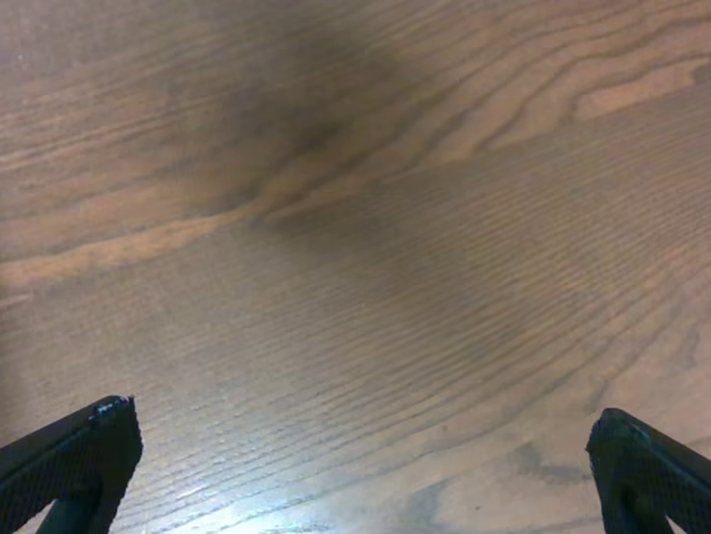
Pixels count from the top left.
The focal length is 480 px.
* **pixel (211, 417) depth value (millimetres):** 274
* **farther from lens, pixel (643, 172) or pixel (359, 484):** pixel (643, 172)
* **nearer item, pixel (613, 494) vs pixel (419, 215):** pixel (613, 494)
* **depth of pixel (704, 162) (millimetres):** 336
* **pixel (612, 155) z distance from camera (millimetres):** 329
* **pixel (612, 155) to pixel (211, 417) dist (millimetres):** 312
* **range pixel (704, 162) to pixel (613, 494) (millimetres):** 341
